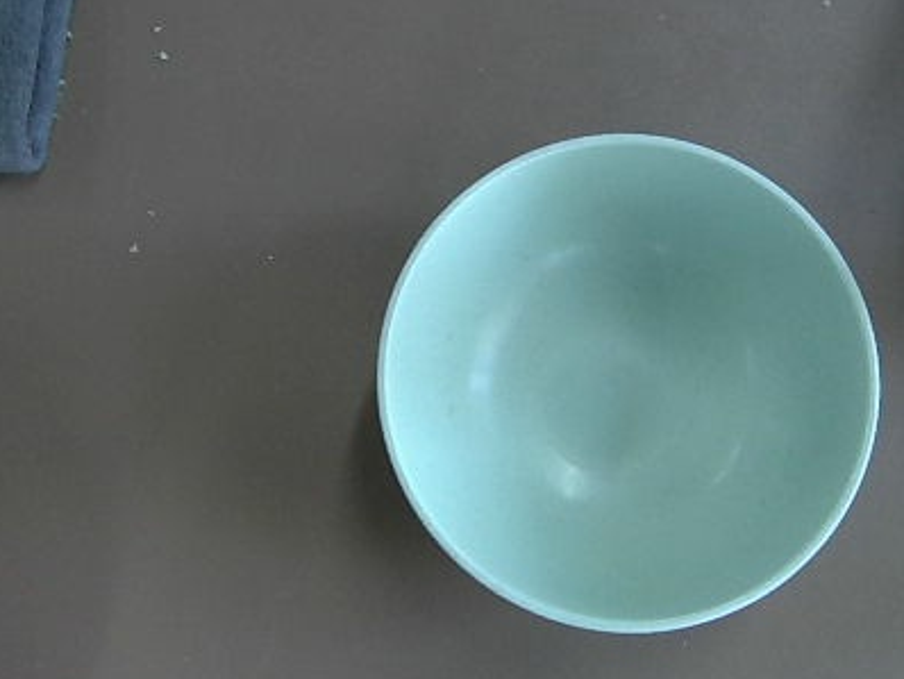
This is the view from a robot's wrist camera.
**Question:** What depth does the camera see the green bowl seen at 625,366 at? A rough figure will do. Tell me briefly.
**Answer:** It's roughly 331 millimetres from the lens.

**Question:** I'm about to grab the green bowl seen at 625,366. How wide is it? A rough figure will do. Tell me briefly.
**Answer:** Close to 133 millimetres.

